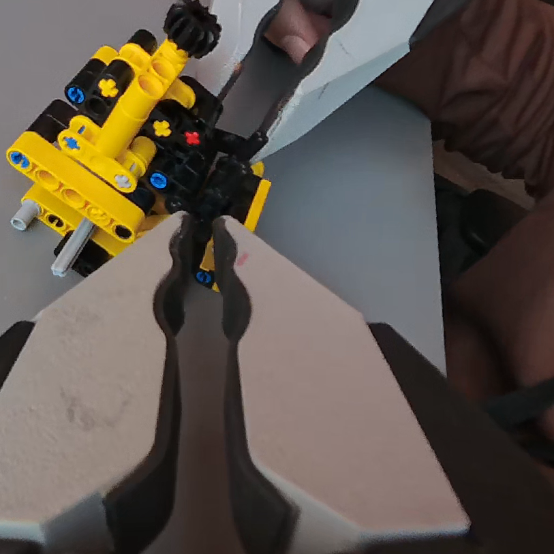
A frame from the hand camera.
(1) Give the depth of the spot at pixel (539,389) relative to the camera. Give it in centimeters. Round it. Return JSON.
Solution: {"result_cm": 27}
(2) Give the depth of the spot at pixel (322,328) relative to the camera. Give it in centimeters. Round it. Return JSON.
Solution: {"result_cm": 10}
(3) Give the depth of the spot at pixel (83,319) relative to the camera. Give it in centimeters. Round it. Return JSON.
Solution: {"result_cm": 9}
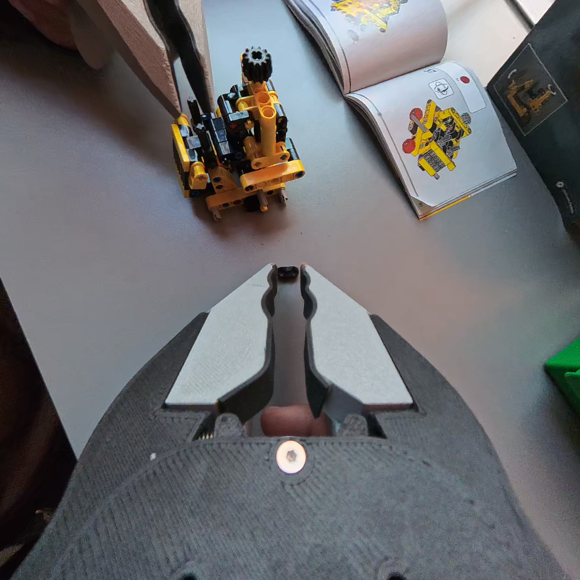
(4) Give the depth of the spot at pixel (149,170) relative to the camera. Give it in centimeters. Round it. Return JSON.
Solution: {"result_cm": 17}
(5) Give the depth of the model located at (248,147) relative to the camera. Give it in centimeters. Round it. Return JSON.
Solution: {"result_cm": 13}
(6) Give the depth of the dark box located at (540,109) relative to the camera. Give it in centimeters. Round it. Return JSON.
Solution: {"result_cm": 19}
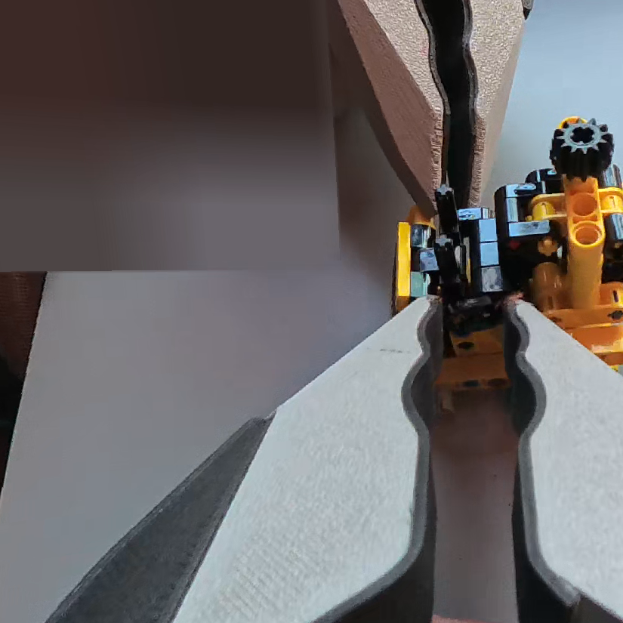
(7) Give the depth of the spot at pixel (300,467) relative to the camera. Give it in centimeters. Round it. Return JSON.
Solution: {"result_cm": 9}
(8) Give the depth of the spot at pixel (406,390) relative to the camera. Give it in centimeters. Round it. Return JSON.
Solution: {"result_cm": 10}
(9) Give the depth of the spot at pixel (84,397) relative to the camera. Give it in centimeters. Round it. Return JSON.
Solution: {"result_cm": 22}
